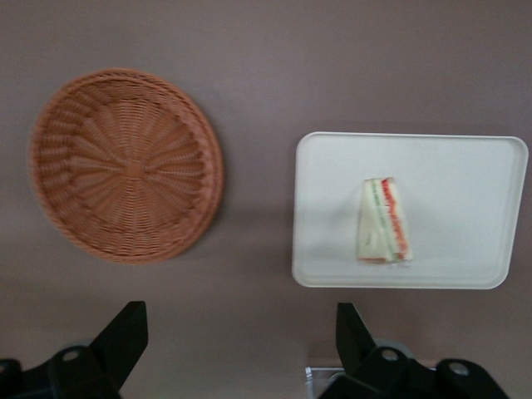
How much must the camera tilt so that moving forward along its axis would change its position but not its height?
80 degrees
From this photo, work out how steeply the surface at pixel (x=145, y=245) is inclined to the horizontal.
49 degrees
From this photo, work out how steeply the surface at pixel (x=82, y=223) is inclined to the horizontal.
51 degrees
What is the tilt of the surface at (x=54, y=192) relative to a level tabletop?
57 degrees
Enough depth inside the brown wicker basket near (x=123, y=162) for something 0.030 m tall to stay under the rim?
yes
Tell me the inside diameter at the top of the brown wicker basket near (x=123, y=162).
0.274 m
